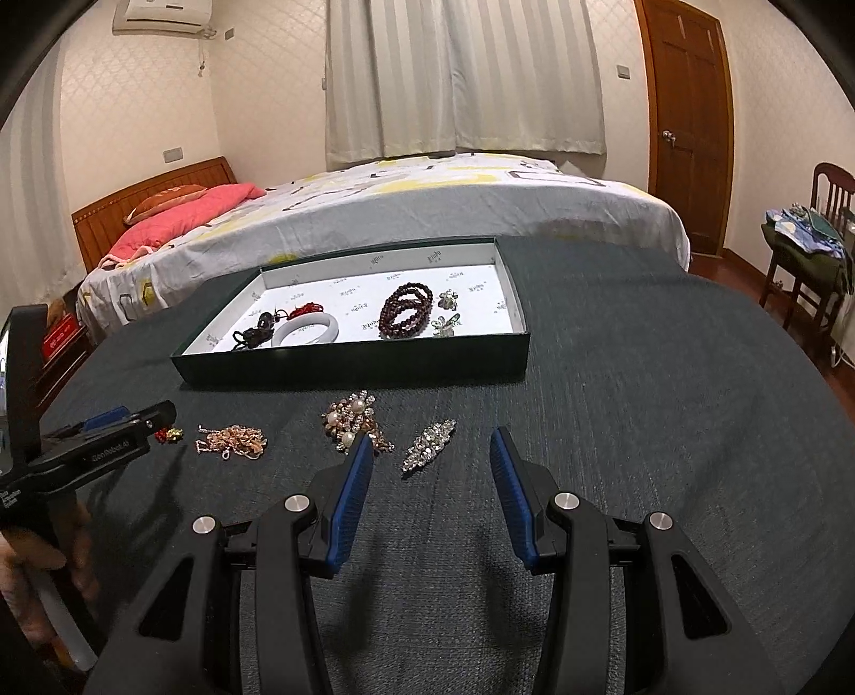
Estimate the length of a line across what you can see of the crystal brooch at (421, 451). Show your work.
True span ≈ 4.3 cm
Endpoints: (402, 473), (452, 419)
Apparent span = √((452 - 402)² + (473 - 419)²) = 74 px
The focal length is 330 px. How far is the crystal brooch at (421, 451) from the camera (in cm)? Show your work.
Depth = focal length × true span / apparent span = 330 × 4.3 / 74 = 19.2 cm
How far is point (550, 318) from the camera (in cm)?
28.4
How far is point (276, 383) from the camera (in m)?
0.250
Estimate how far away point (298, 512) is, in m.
0.071
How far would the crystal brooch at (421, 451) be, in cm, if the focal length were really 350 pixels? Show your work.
Depth = focal length × true span / apparent span = 350 × 4.3 / 74 = 20.3 cm
